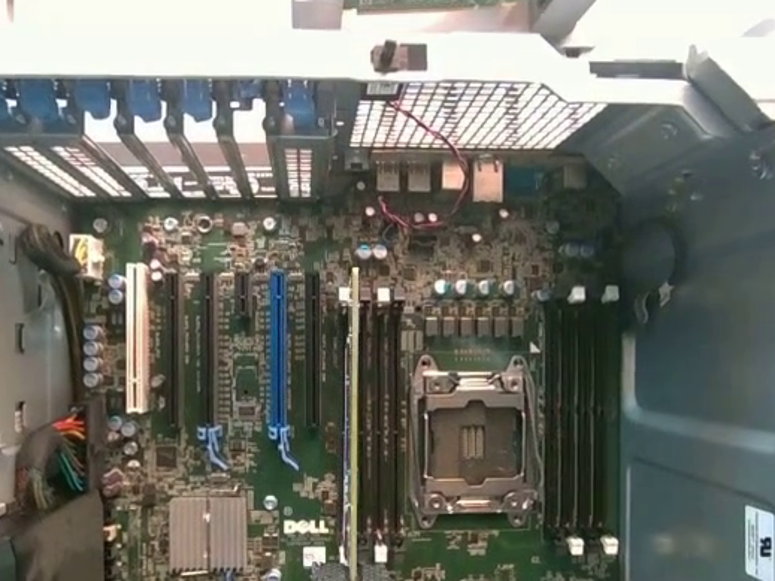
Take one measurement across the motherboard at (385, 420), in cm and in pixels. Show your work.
Physical span ≈ 30.4 cm
Endpoints: (109, 429), (616, 414)
Span in pixels = √((616 − 109)² + (429 − 414)²) = 507 px
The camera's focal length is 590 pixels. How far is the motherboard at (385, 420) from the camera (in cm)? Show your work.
Distance = focal length × physical span ÷ span in pixels = 590 × 30.4 ÷ 507 = 35.4 cm
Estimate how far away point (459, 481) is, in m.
0.350
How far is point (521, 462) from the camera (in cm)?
35.3
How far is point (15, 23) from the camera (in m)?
0.360
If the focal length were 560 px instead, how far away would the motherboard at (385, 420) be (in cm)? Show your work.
Distance = focal length × physical span ÷ span in pixels = 560 × 30.4 ÷ 507 = 33.6 cm
